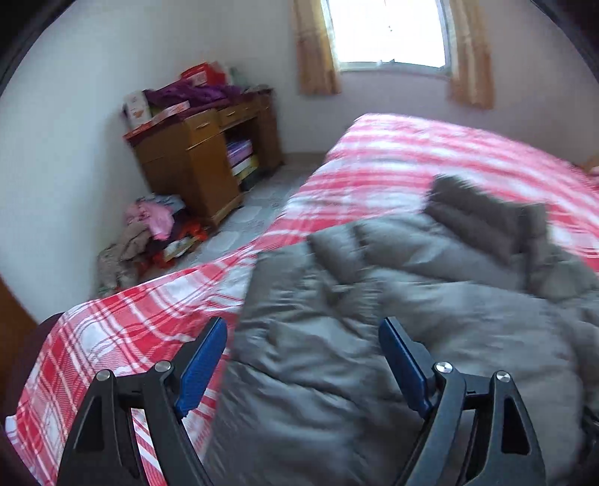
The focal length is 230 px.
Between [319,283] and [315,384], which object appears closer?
[315,384]

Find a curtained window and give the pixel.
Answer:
(389,33)

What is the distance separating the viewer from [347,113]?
5.373 feet

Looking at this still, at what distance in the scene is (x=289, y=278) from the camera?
0.193 meters

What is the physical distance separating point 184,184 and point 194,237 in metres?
0.331

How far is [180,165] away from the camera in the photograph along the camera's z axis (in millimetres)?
1113

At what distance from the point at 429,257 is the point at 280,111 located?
2.108 meters

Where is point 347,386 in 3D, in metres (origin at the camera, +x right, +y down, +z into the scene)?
(0.030, 0.083, 0.130)

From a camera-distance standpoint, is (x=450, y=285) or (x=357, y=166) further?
(x=357, y=166)

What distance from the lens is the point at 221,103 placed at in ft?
3.724

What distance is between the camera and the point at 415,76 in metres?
1.216

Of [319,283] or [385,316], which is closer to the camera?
[385,316]

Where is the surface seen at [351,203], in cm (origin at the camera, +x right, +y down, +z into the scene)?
(7.4, -8.0, 32.8)

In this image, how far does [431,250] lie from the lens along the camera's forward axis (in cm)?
18.7

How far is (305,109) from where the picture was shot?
5.629 feet

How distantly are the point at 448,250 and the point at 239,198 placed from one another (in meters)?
1.539

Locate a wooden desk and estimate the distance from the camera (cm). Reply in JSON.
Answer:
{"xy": [195, 160], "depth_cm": 109.6}

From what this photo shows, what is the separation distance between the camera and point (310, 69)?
137.2 cm

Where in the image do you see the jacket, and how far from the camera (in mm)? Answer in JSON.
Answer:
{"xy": [374, 299], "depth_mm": 167}

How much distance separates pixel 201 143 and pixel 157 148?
0.303 meters
